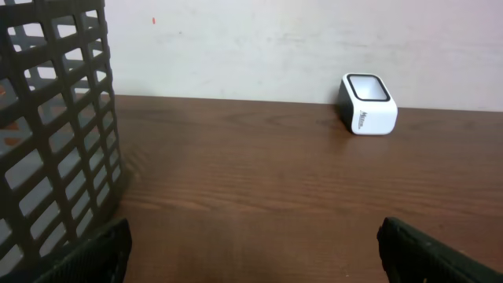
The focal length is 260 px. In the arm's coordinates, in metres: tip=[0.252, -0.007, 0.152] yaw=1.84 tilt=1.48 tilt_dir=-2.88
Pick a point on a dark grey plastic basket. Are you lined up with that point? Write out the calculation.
Dark grey plastic basket: at (60, 152)
Where the gripper would land, going straight down: below the picture
Offset right in the picture ~ -0.141 m
Offset up in the picture ~ 0.093 m
Picture right, in the arm's axes = (cos(yaw), sin(yaw)) = (cos(1.84), sin(1.84)) = (-0.266, 0.964)
Picture up, in the arm's axes = (-sin(yaw), cos(yaw)) = (-0.964, -0.266)
Move = offset right * picture right + offset up * picture up = -0.141 * (-0.266, 0.964) + 0.093 * (-0.964, -0.266) = (-0.052, -0.161) m
Target = tip + move = (0.252, -0.007) + (-0.052, -0.161) = (0.200, -0.168) m
Length of the move = sqrt((-0.052)**2 + (-0.161)**2) = 0.169 m
Lined up (within 0.02 m)? 0.169 >= 0.02, so no
